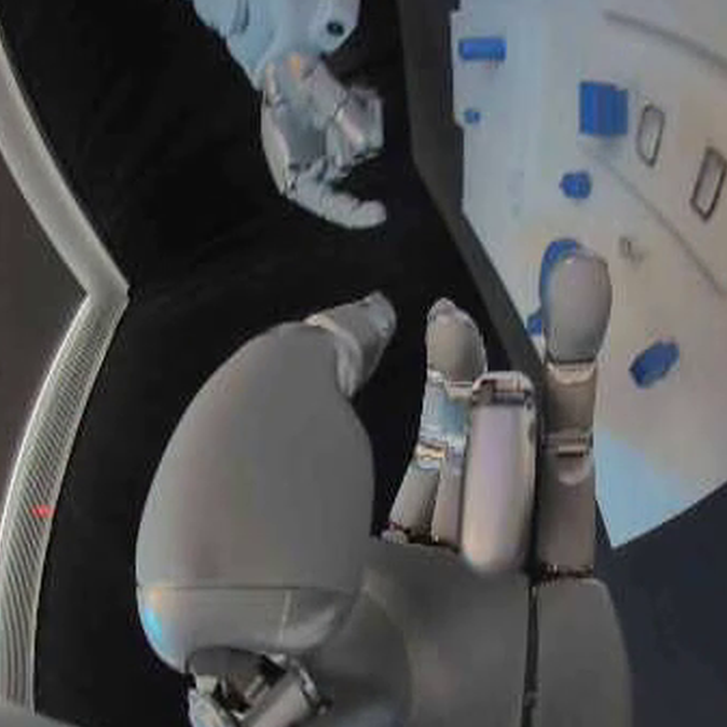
- Between the surface at (501, 188) and the surface at (633, 473), how far is it (cm)?
= 25.0
- With the surface at (620, 333) as zero, what's the depth of the surface at (503, 190) (cm)?
= 12.7
- How much further from the lens than the surface at (633, 473) is the surface at (613, 443) (cm)?
= 2.3
- Estimate depth: the surface at (613, 328). (in cm)
= 14.8
- how far apart the surface at (613, 443) and the surface at (626, 221)
(in cm)
= 12.6
